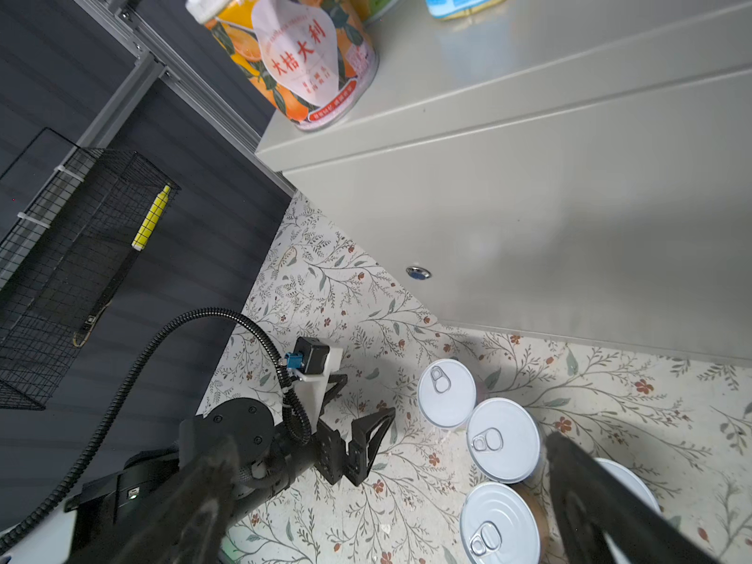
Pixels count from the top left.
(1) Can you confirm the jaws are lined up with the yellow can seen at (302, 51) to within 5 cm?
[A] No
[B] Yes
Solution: [A]
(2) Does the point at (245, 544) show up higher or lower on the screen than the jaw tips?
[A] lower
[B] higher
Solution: [A]
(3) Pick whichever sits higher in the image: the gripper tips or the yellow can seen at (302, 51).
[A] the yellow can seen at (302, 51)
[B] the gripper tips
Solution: [A]
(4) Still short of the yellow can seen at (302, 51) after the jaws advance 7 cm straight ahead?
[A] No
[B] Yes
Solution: [B]
